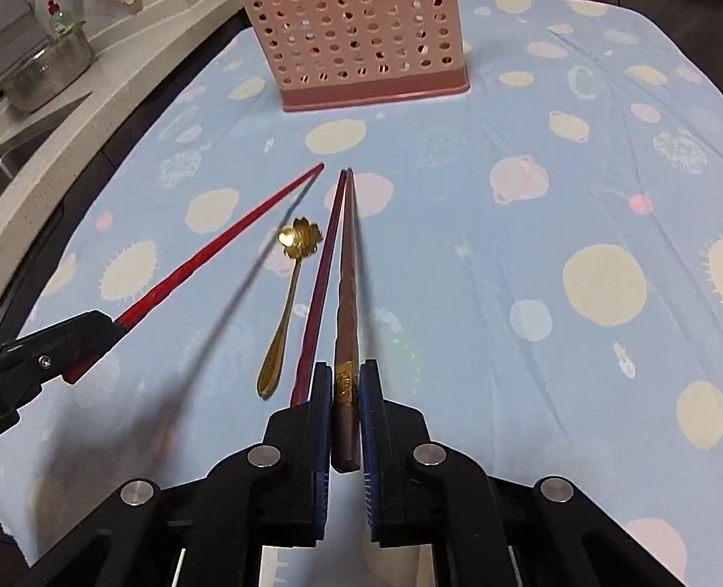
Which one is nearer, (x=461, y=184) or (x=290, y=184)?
(x=461, y=184)

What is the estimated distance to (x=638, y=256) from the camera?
7.92 inches

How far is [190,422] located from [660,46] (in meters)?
0.602

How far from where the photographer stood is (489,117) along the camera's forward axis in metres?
0.299

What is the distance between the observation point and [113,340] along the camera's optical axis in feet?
0.506

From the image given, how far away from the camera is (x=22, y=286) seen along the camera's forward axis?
32.8cm

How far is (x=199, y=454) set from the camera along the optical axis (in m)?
0.196

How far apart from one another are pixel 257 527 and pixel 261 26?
37.2cm

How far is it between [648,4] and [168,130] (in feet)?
2.998

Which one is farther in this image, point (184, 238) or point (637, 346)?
point (184, 238)

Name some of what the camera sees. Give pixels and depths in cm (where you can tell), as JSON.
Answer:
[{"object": "spoon", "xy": [295, 241], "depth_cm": 25.5}, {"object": "holder", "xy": [358, 35], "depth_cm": 29.5}, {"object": "brown chopstick", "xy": [346, 280]}]

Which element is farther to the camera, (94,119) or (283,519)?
(94,119)

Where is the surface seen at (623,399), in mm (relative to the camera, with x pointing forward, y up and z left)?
(163, -52, -125)

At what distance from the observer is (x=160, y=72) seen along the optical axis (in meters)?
0.509

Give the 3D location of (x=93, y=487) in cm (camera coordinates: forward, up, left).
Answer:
(19.2, -12.2, 16.2)

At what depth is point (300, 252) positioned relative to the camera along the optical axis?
10.06 inches

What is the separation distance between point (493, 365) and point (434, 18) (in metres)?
0.272

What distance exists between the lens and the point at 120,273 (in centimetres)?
29.5
